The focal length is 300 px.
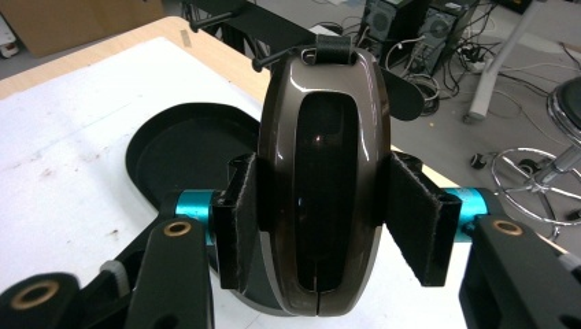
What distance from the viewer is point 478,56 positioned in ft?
5.64

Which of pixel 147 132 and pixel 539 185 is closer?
pixel 147 132

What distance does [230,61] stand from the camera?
51.8 cm

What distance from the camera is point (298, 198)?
95 mm

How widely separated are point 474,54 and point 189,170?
1925 mm

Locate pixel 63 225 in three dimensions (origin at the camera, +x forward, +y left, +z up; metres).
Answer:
(0.308, 0.236, -0.064)

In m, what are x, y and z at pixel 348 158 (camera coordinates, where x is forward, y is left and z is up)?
(0.092, -0.018, 0.002)

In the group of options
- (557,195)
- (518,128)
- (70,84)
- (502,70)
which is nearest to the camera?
(70,84)

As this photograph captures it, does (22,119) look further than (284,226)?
Yes

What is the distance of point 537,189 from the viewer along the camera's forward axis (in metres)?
1.06

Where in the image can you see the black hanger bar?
(274, 32)

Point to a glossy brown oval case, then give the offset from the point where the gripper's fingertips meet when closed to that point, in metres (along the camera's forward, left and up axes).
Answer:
[318, 170], offset (-0.018, 0.000, 0.004)

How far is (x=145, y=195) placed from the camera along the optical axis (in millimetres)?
323

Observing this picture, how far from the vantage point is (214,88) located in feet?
1.48

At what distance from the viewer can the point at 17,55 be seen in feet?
5.24

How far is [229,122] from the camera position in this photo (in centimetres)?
40.1

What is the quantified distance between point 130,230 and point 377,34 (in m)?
1.47

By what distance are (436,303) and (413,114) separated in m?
0.20
